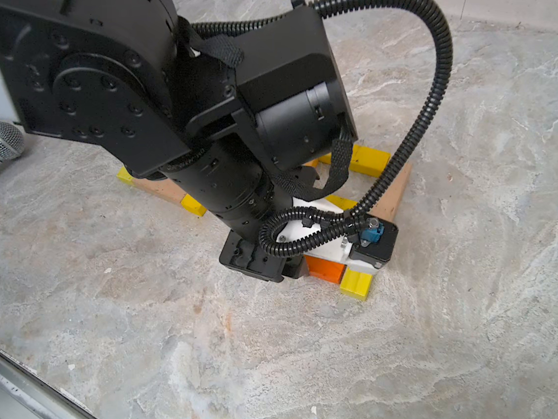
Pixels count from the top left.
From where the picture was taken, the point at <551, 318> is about 0.289 meters away.
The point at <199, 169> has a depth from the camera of 0.220 meters.
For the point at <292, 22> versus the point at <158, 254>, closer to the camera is the point at <292, 22>.
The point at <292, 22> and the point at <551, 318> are 0.340 meters apart.
